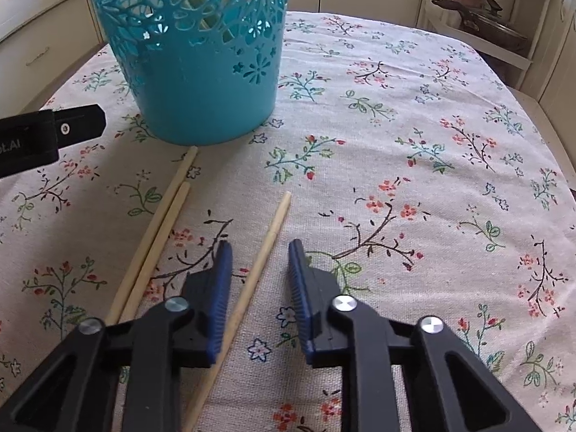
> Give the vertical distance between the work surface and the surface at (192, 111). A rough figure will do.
3 cm
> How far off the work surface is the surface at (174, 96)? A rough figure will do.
4 cm
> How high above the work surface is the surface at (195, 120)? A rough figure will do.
2 cm
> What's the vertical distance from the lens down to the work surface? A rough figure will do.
12 cm
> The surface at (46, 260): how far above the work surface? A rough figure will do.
0 cm
